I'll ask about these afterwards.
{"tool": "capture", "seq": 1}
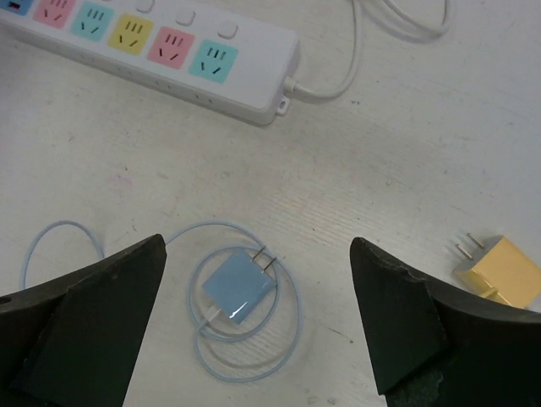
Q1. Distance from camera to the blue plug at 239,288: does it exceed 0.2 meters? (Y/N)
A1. Y

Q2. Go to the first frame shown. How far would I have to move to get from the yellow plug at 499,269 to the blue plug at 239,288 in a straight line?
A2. Estimated: 0.189 meters.

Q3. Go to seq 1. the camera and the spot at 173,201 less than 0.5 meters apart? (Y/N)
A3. Y

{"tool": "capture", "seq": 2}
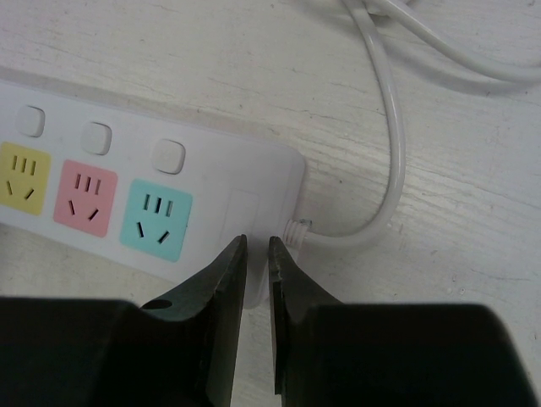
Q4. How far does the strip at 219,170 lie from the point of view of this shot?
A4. About 0.162 meters from the camera.

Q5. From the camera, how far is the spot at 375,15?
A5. It's about 0.164 meters away.

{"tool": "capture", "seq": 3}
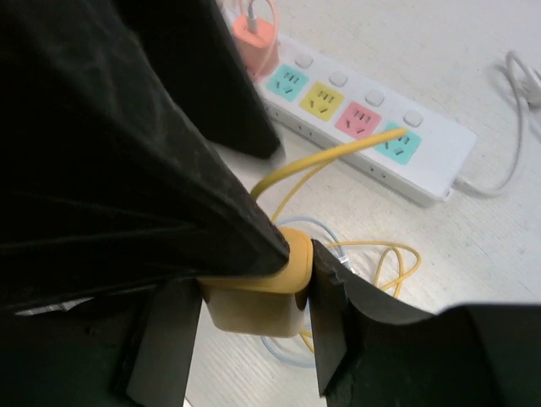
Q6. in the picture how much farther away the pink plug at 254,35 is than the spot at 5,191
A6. My estimate is 0.255 meters.

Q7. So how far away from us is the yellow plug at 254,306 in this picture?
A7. Around 0.120 meters.

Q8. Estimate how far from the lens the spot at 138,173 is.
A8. Somewhere near 0.051 meters.

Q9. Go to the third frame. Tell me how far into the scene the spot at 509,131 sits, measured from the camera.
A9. Estimated at 0.333 meters.

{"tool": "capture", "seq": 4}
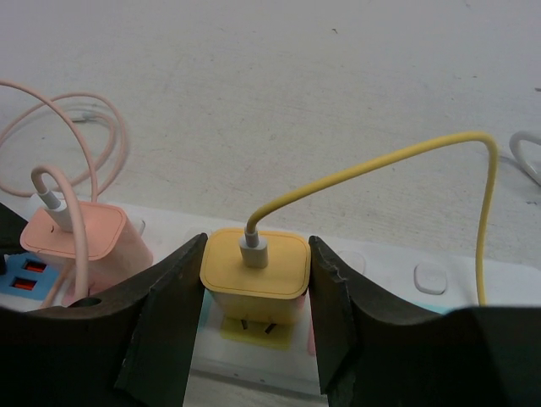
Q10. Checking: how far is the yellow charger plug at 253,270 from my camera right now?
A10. 0.126 meters or so.

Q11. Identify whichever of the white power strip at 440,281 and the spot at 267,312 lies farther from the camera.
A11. The white power strip at 440,281 is the farther one.

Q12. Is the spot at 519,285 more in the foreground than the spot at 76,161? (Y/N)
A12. Y

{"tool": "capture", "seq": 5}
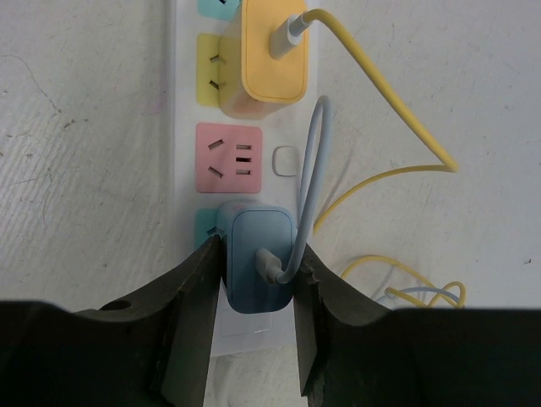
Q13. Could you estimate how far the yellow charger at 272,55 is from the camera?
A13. 0.117 meters or so.

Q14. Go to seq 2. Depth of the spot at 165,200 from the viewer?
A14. It's about 0.168 meters away.

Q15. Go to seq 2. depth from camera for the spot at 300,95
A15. Looks like 0.174 meters.

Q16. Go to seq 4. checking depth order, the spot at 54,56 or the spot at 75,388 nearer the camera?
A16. It's the spot at 75,388.

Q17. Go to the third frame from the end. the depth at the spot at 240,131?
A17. Close to 0.128 meters.

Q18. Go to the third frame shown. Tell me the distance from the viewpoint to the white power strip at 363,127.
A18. The camera is 0.317 meters from the white power strip at 363,127.

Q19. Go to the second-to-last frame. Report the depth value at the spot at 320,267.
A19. Around 0.109 meters.

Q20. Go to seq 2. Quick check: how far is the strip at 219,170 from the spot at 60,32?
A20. Close to 0.146 meters.

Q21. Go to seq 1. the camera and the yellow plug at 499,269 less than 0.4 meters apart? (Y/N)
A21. Y

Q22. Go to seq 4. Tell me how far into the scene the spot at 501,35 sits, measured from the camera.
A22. I'd say 0.351 meters.

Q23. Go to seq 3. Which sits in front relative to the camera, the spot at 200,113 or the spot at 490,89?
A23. The spot at 200,113 is closer.

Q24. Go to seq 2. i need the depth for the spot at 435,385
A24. Roughly 0.030 meters from the viewpoint.

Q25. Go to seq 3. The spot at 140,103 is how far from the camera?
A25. It's roughly 0.046 meters from the lens.

